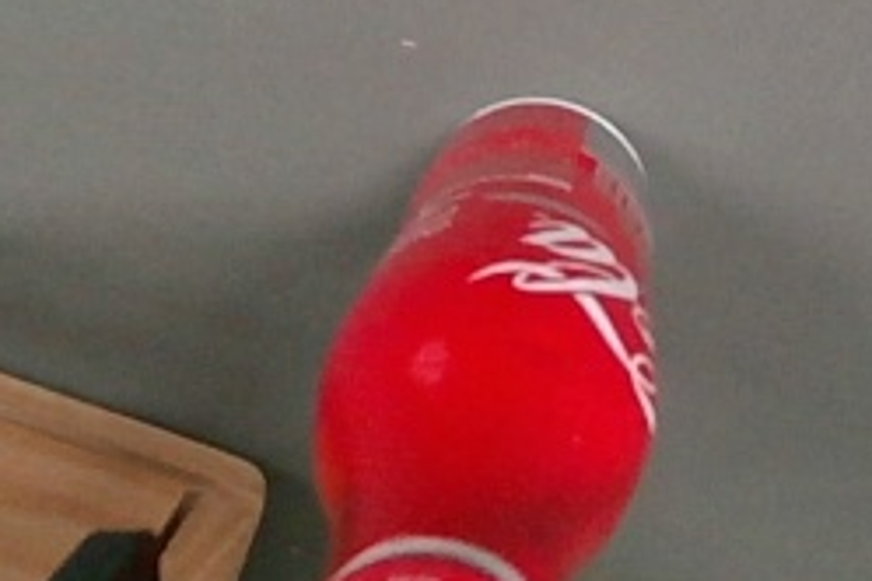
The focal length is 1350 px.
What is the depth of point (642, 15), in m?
0.309
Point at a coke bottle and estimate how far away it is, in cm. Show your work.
Position in the image: (485, 453)
Opposite edges: (318, 431), (611, 538)
Apparent span = √((611 - 318)² + (538 - 431)²) = 312 px
Real span ≈ 4.6 cm
Distance = focal length · real span / apparent span = 1350 · 4.6 / 312 = 19.9 cm
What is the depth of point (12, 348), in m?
0.326
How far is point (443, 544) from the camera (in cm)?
15.6
